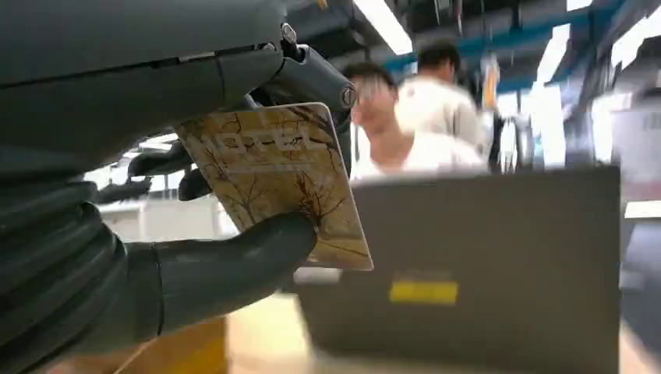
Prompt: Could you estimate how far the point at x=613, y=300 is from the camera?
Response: That's 27.1cm.

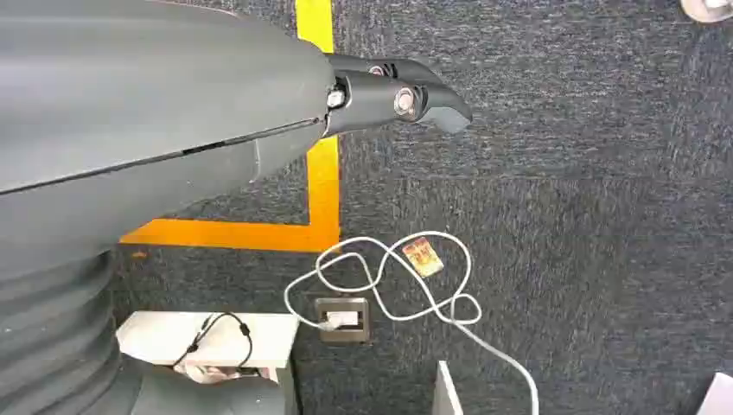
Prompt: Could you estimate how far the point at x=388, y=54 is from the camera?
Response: That's 39.7cm.

